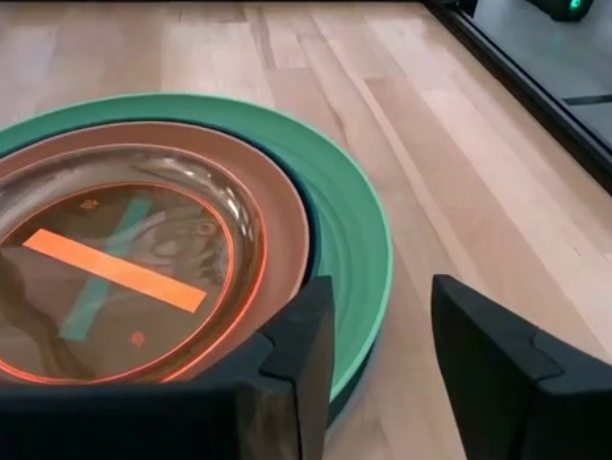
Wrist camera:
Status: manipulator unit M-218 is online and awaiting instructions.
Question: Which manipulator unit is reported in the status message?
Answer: The status message reports manipulator unit M-218.

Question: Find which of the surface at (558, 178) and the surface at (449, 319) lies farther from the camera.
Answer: The surface at (558, 178).

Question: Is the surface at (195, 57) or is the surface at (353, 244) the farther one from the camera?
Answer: The surface at (195, 57).

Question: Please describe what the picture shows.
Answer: The picture shows a stack of round, plate-like items in green, terracotta and translucent amber, with strips of orange and teal tape at the centre, resting on a light wooden surface beside two black gripper fingers.

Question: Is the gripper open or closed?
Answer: The gripper is open.

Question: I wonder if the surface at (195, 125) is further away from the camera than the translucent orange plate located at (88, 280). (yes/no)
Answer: Yes.

